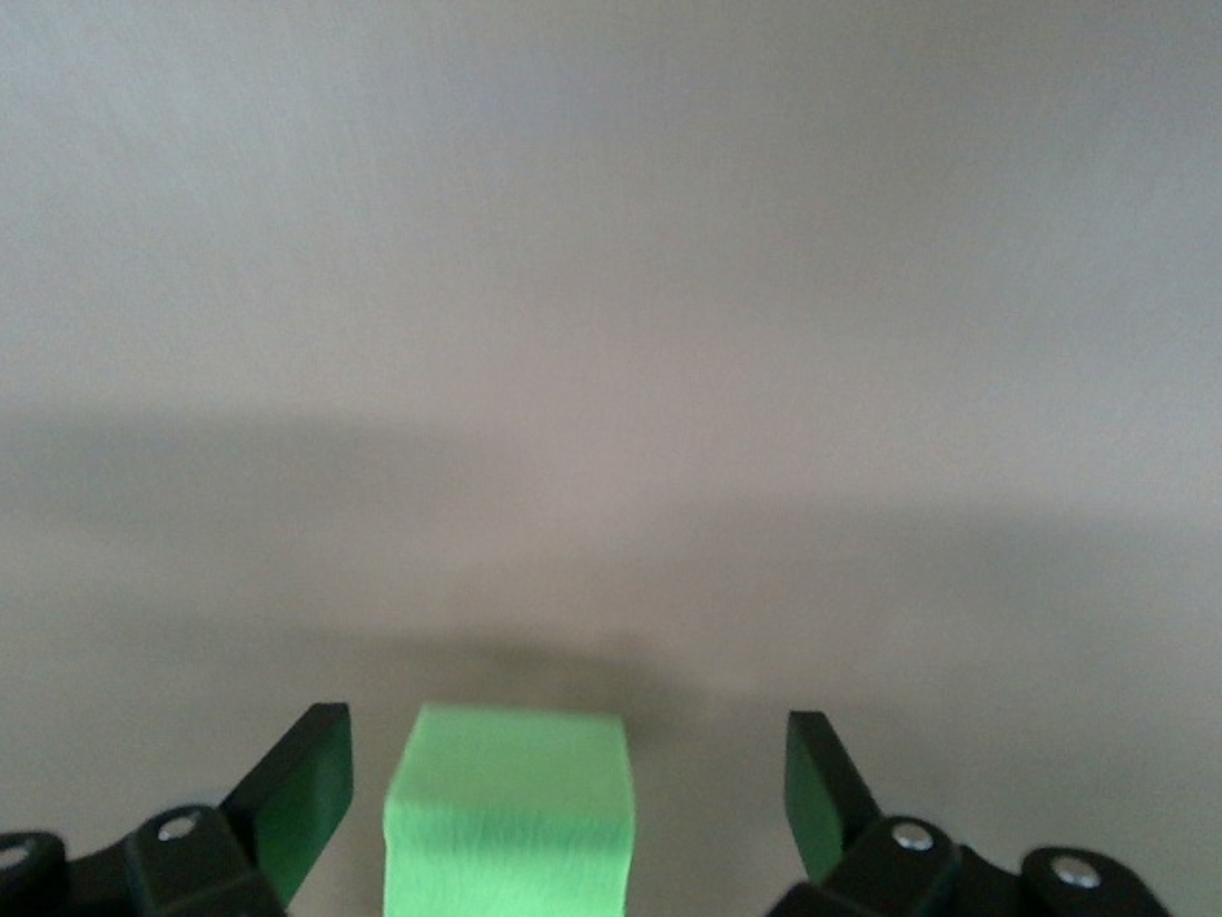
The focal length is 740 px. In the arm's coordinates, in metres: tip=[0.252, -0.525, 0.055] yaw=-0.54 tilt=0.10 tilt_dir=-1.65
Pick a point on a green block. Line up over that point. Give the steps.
Green block: pixel (510, 805)
Going straight down, the gripper lands at: (574, 638)
Error right in the picture: about -0.012 m
Error up in the picture: about -0.007 m
Picture right, in the arm's axes = (cos(yaw), sin(yaw)) = (cos(-0.54), sin(-0.54)) = (0.858, -0.514)
Picture up, in the arm's axes = (-sin(yaw), cos(yaw)) = (0.514, 0.858)
Move = error right * picture right + error up * picture up = -0.012 * (0.858, -0.514) + (-0.007) * (0.514, 0.858) = (-0.014, 0.000) m
Goal = tip + move = (0.252, -0.525) + (-0.014, 0.000) = (0.238, -0.525) m
Length of the move = sqrt((-0.014)^2 + 0.000^2) = 0.014 m
Already lined up (within 0.02 m)? 0.014 < 0.02, so yes
